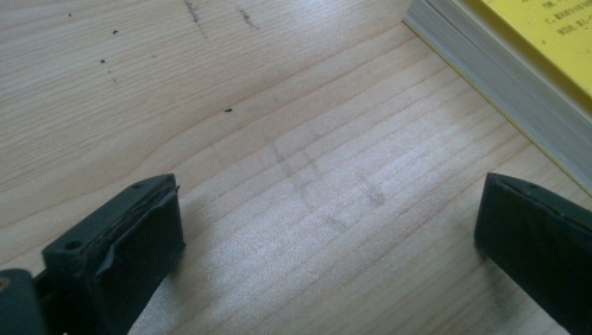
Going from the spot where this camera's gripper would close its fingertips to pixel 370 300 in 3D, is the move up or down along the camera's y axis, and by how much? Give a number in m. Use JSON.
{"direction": "down", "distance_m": 0.032}

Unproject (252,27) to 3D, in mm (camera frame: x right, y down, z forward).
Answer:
(-20, -64, 138)

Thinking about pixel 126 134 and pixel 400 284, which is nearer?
pixel 400 284

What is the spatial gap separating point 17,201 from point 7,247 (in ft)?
0.052

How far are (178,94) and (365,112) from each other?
75mm

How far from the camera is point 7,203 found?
104 mm

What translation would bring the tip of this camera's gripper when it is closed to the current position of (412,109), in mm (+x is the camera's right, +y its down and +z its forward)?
(36, -30, 5)

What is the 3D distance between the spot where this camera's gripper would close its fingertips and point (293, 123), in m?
0.027

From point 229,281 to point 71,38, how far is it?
0.132 meters

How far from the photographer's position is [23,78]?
127mm

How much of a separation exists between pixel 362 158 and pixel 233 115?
2.04 inches

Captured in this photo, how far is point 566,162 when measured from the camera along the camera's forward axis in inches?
4.16

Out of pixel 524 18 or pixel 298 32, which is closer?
pixel 524 18

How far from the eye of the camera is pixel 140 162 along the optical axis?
4.33 inches

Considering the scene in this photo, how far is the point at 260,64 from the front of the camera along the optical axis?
129mm

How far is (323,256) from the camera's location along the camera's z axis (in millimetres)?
96

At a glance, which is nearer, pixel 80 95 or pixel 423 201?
pixel 423 201

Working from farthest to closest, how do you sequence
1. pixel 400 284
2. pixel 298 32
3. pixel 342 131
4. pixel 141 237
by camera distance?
pixel 298 32 > pixel 342 131 > pixel 400 284 > pixel 141 237

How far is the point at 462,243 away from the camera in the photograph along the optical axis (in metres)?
0.097

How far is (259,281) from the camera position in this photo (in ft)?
0.304

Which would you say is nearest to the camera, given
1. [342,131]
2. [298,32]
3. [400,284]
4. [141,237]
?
[141,237]

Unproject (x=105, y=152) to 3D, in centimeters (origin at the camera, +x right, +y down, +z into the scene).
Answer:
(-7.1, -0.6, 11.2)

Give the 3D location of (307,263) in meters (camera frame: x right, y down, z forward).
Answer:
(0.004, 0.030, 0.095)

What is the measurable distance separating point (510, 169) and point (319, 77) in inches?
3.13

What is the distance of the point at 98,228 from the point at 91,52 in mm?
109

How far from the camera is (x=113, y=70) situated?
128 millimetres

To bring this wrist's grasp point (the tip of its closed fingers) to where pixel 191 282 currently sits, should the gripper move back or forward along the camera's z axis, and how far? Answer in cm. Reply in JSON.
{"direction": "back", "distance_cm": 2.1}
